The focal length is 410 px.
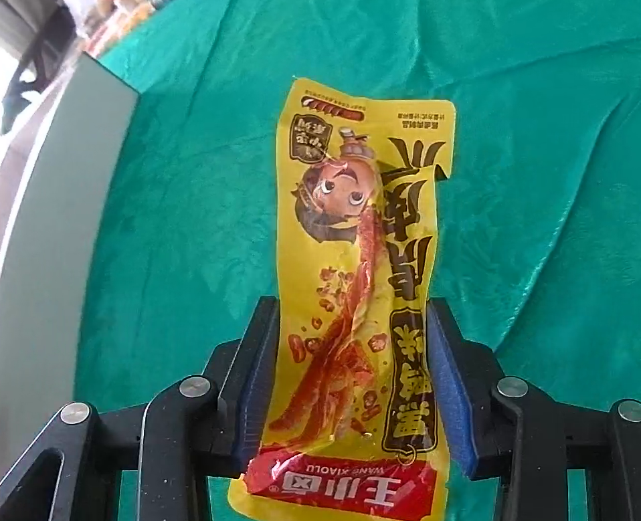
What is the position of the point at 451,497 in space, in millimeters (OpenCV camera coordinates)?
(55, 108, 157)

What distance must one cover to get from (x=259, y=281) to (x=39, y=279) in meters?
0.255

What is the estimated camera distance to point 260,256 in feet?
0.857

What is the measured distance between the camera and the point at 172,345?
11.15 inches

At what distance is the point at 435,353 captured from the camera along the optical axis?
0.100 m

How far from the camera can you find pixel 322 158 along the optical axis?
0.132 meters

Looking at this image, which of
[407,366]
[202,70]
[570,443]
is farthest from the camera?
[202,70]

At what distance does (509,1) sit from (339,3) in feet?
0.508

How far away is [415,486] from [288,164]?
107mm

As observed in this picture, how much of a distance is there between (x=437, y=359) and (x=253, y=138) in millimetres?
250

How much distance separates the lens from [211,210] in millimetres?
304

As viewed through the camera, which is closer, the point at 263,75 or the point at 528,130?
the point at 528,130

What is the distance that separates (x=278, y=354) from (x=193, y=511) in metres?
0.063

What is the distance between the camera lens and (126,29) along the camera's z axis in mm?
924

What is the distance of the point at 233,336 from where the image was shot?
0.254 metres

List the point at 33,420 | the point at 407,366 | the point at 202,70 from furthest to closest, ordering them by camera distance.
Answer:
the point at 202,70
the point at 33,420
the point at 407,366

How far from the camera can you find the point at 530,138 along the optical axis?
0.602 feet

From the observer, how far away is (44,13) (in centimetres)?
138.6

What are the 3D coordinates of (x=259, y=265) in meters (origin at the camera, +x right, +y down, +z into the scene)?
(-0.038, 0.004, 0.259)

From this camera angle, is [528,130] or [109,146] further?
[109,146]

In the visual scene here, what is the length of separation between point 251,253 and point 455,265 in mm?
133

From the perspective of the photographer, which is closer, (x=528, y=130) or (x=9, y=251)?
(x=528, y=130)

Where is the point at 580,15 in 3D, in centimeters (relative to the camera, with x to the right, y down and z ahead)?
(15.7, -14.3, 18.0)
